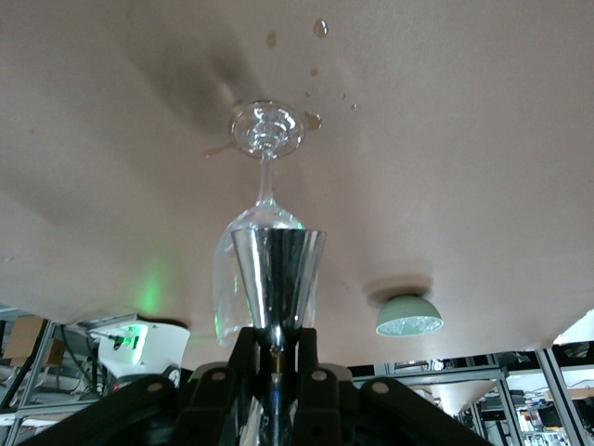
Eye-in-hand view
Q1. Depth of pixel (242, 251) from the viewer? Tell me briefly.
A1. I'd say 14.7 cm.

Q2. the depth at pixel (108, 285)? Tell me briefly.
A2. It's about 63.0 cm away.

Q3. Distance from camera to pixel (384, 40): does it exceed 52 cm?
A3. no

Q4. what is the distance from camera to pixel (60, 80) minus the distance to pixel (289, 249)
Tell me briefly.
A4. Something like 14.6 cm.

